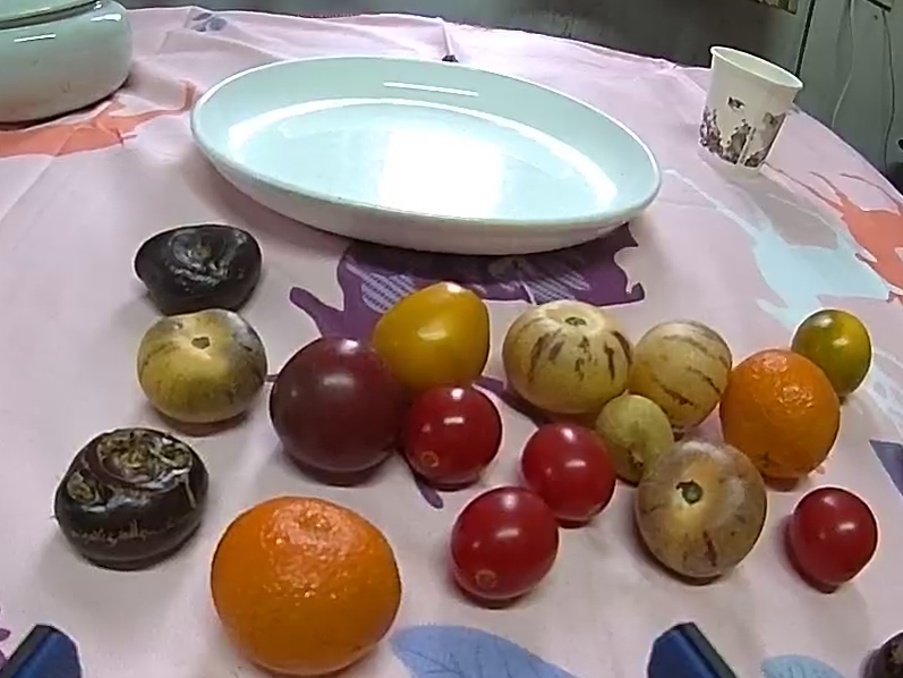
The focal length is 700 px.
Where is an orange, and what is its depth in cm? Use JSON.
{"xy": [303, 571], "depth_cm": 15.2}
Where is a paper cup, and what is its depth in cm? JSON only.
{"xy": [749, 91], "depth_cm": 38.5}
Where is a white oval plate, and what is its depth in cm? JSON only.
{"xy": [403, 152], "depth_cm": 37.6}
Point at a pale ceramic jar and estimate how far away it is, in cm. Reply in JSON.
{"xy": [37, 50], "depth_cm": 37.2}
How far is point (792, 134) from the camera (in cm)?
52.0
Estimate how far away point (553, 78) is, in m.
0.518
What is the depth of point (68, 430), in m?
0.216
